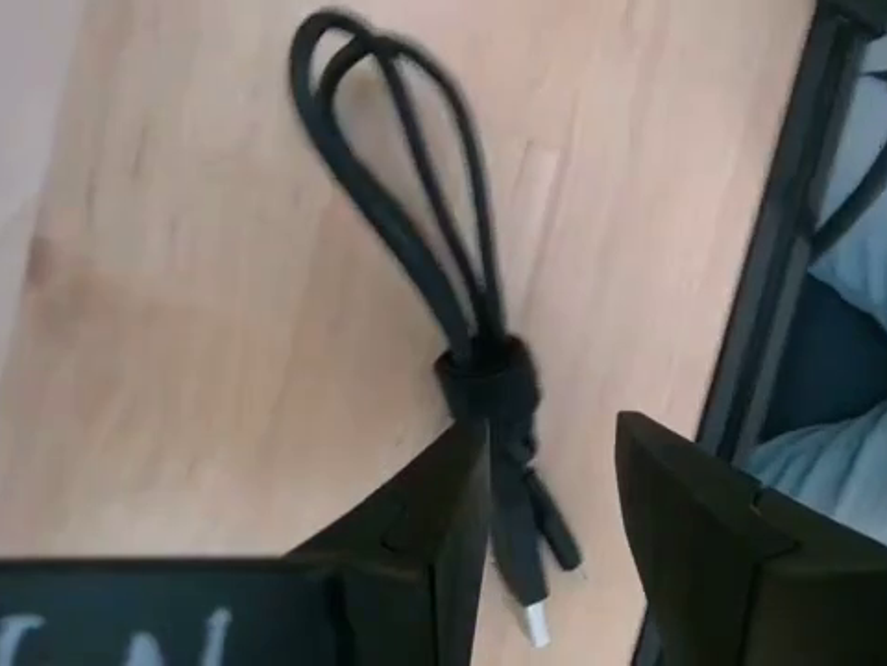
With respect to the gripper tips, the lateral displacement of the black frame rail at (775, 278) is 6.6 cm to the right.
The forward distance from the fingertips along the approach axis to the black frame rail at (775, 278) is 6.7 cm.
